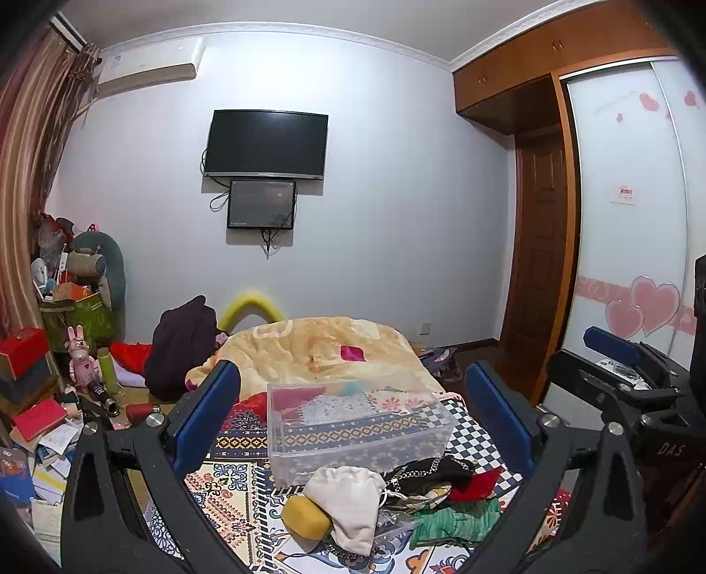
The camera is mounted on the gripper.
[request] Does the camera see the bed seen at (247, 481) from a shorter distance than pixel (552, 218)? Yes or no?
[reply] Yes.
